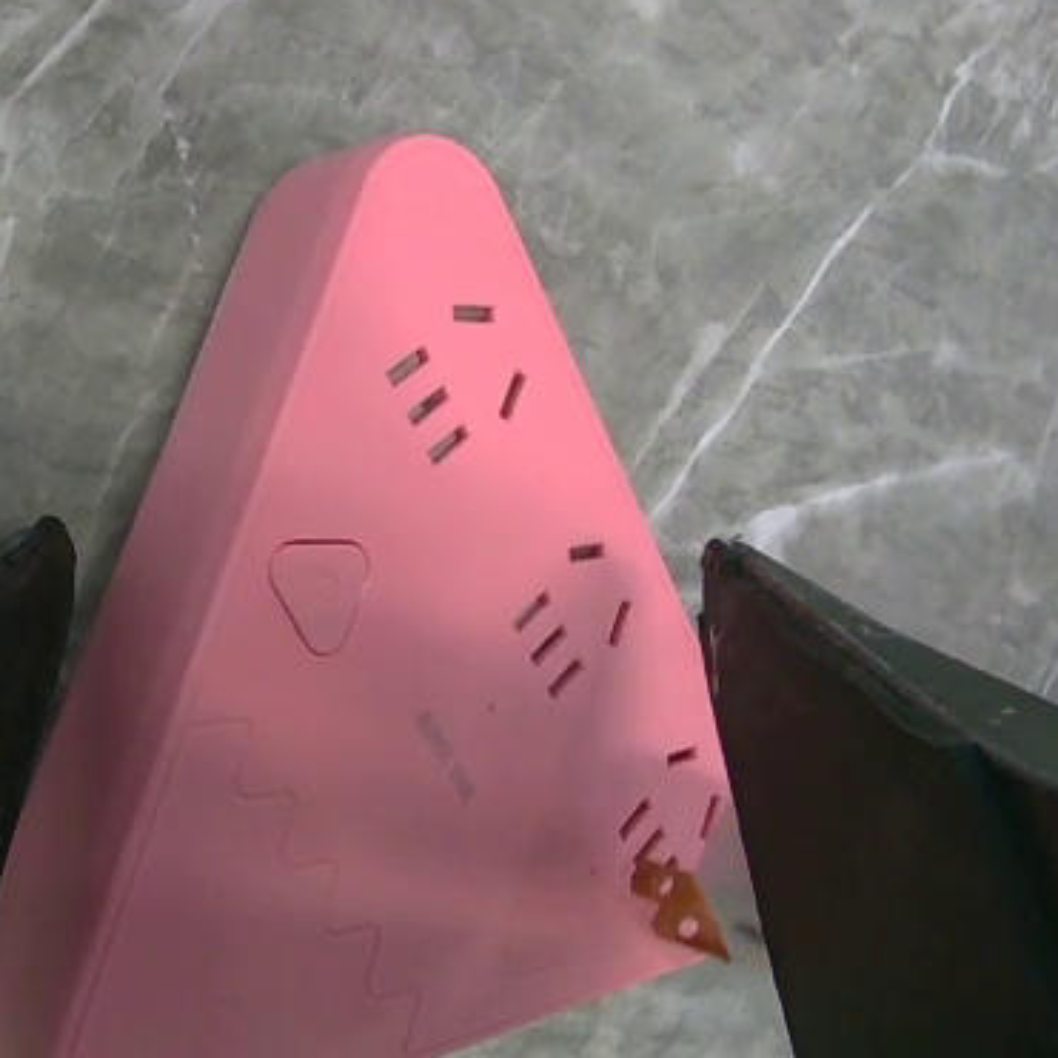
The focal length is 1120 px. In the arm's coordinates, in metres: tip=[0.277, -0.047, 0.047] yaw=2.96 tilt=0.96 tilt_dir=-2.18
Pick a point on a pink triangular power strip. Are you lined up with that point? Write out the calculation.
Pink triangular power strip: pixel (383, 725)
Going straight down, the gripper lands at: (382, 559)
Offset right in the image ≈ 0.000 m
Offset up in the image ≈ -0.021 m
Image right, in the arm's axes = (cos(yaw), sin(yaw)) = (cos(2.96), sin(2.96)) = (-0.984, 0.181)
Image up, in the arm's axes = (-sin(yaw), cos(yaw)) = (-0.181, -0.984)
Move = offset right * image right + offset up * image up = 0.000 * (-0.984, 0.181) + (-0.021) * (-0.181, -0.984) = (0.004, 0.021) m
Target = tip + move = (0.277, -0.047) + (0.004, 0.021) = (0.281, -0.026) m
Distance to move = sqrt(0.004^2 + 0.021^2) = 0.021 m
Lined up (within 0.02 m)? 0.021 >= 0.02, so no
